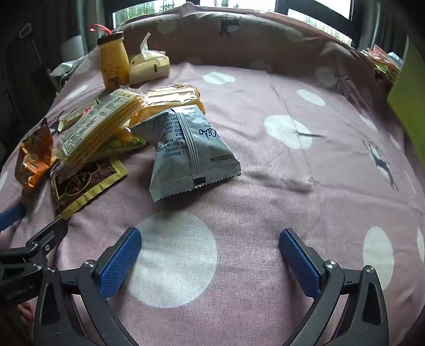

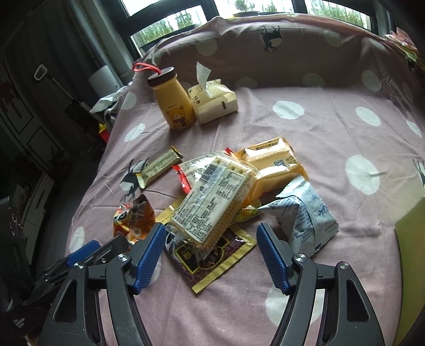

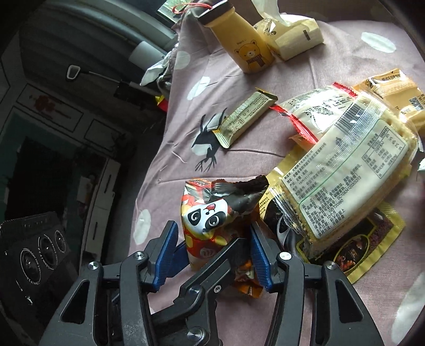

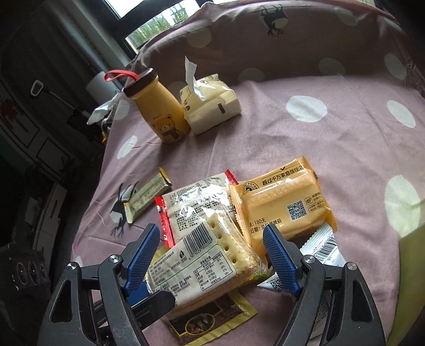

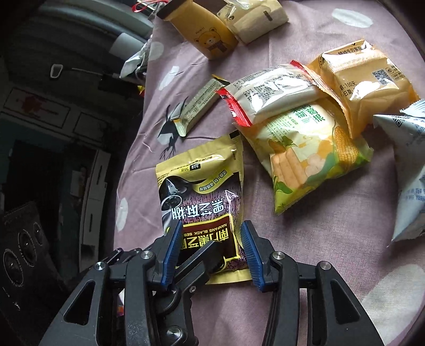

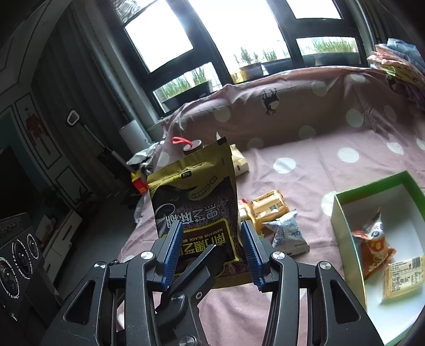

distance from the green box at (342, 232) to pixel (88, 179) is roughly 250.4 cm
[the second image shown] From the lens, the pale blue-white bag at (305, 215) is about 13.0 cm away.
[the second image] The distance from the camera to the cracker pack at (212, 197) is 17.5 cm.
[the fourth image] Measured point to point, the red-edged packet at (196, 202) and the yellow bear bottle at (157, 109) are 17.2 cm apart.
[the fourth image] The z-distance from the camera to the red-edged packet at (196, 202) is 16.8 cm.
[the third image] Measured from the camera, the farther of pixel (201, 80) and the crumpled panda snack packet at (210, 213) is pixel (201, 80).
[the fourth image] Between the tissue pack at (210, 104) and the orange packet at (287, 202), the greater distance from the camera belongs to the tissue pack.
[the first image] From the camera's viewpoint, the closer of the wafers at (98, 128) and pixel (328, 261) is pixel (328, 261).
